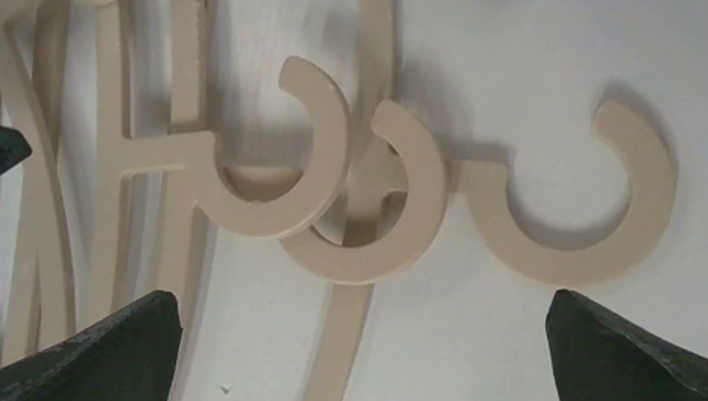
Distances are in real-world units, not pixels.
how far apart the point at 511,6 and the point at 196,258
about 178 millimetres
So how far away from us is the point at 111,31 in this picture?
about 321 millimetres
How far is the point at 111,31 to the point at 181,239?
about 109 millimetres
How far into the scene is the point at 224,63, counting from the camera?
about 317 millimetres
The point at 43,186 is how far from the camera?
about 336 millimetres
